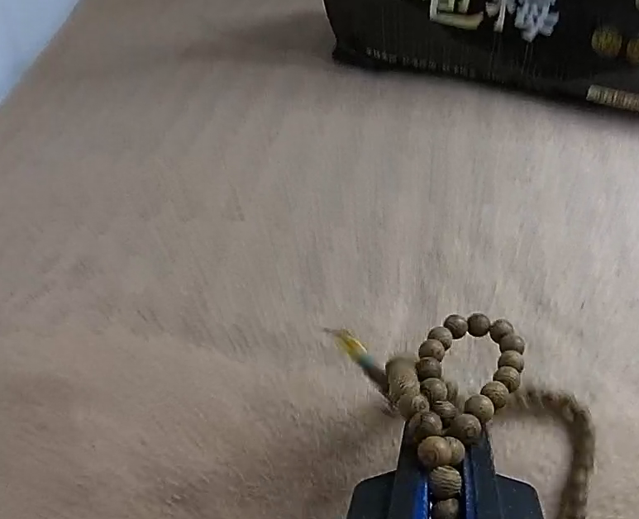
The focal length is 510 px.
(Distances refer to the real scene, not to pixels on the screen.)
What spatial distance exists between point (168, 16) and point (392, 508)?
386 millimetres

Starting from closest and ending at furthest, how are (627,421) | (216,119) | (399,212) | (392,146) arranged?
(627,421)
(399,212)
(392,146)
(216,119)

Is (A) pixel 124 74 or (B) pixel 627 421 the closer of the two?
(B) pixel 627 421

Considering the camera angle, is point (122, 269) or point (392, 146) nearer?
point (122, 269)

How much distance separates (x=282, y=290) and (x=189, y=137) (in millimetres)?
113

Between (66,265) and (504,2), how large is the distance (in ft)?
0.82

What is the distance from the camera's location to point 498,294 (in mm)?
184

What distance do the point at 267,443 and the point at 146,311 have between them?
0.07m

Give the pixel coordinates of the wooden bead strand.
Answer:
(468, 399)

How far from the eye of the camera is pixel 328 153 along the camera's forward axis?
0.24 m

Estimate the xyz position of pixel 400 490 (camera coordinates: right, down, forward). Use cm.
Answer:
(1.4, 4.3, 8.8)

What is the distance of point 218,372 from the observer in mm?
176

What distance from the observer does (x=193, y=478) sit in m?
0.15

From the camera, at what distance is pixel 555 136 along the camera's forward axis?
23.8 centimetres

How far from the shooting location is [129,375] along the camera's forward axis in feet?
0.59

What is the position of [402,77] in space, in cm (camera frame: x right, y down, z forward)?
(4.3, -10.5, 27.7)

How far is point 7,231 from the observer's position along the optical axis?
0.23 meters

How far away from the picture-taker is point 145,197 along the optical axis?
234mm
